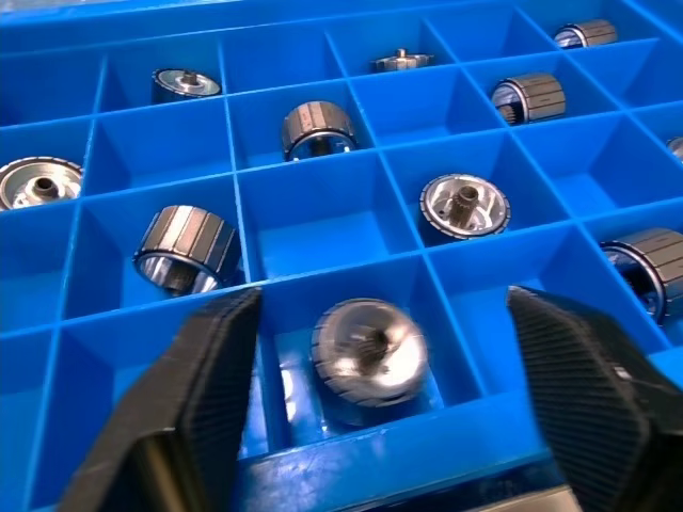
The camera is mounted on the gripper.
Depth ordering question: the surface at (423, 481) in front of the surface at (653, 249) relative to the camera?
yes
Looking at this photo, is the surface at (200, 296) farther from the camera than the surface at (304, 124)?
no
The surface at (167, 101) — depth? Answer in inches. Use a full sentence.
The surface at (167, 101) is at a depth of 7.5 inches.
Which is the more distant of the surface at (402, 341) and the surface at (333, 185)? Use a full sentence.
Looking at the surface at (402, 341) and the surface at (333, 185), the one further back is the surface at (333, 185).
